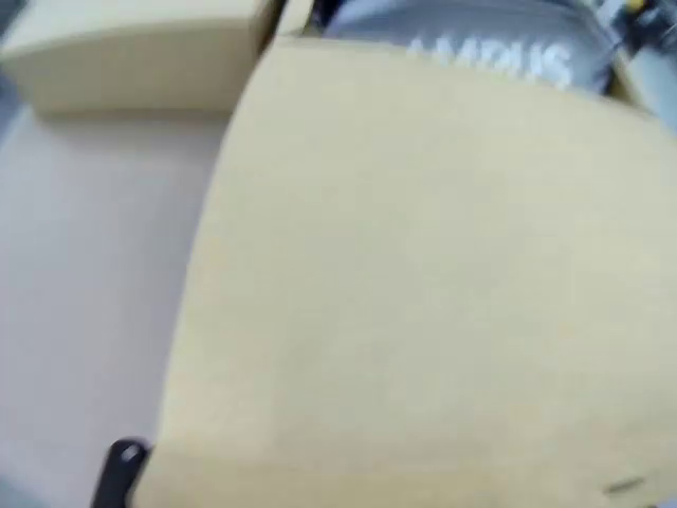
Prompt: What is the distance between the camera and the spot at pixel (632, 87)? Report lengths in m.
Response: 0.186 meters.

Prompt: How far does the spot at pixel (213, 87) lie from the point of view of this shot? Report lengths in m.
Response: 0.229 meters.

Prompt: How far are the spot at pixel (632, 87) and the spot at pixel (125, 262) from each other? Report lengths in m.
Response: 0.356 meters.

